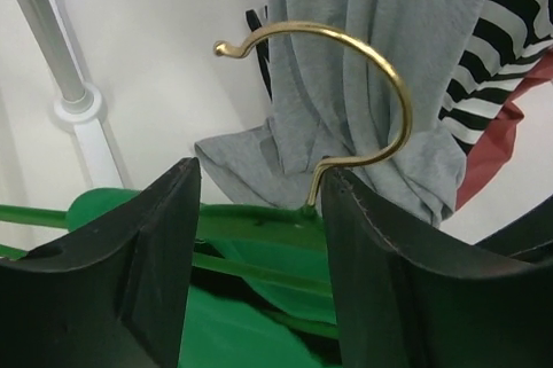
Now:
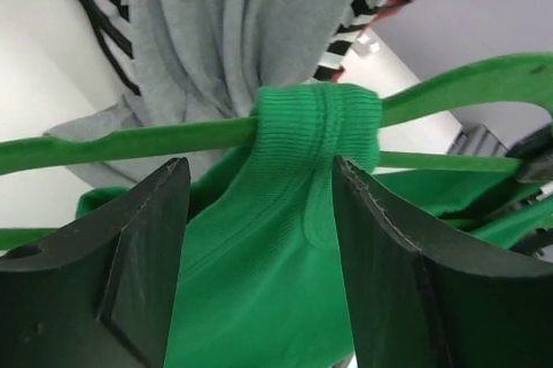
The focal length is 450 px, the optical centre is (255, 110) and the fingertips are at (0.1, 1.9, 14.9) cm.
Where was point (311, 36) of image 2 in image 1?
[421, 87]
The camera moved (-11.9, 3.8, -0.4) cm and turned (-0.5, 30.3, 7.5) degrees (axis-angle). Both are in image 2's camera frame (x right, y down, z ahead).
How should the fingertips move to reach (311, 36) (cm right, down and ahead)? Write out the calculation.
In image 1: (421, 87)
Lens distortion: small
Without the rotation = (421, 87) rotated by (0.5, -30.3, -7.5) degrees = (171, 79)
Disparity in x = 171 − 311 = -140 px
Pixels from centre = 171 − 255 = -84 px
Depth = (focal length × move right − pixels from centre × move ahead) ÷ disparity = (450 × (-11.9) − (-84) × (-0.4)) ÷ (-140) = (-5355 − 33.6) ÷ (-140) = -5388.6 ÷ (-140) = 38.5 cm
Right of the camera = (x − centre x) × depth ÷ focal length = (311 − 255) × 38.5 ÷ 450 = 4.8 cm
Down from the camera = (y − centre y) × depth ÷ focal length = (36 − 110) × 38.5 ÷ 450 = -6.3 cm
From the fingertips = (right, down, depth) − fingertips = (4.8, -6.3, 38.5) − (0.1, 1.9, 14.9) = (4.7, -8.2, 23.6) cm
Is that point where the fingertips would close? no
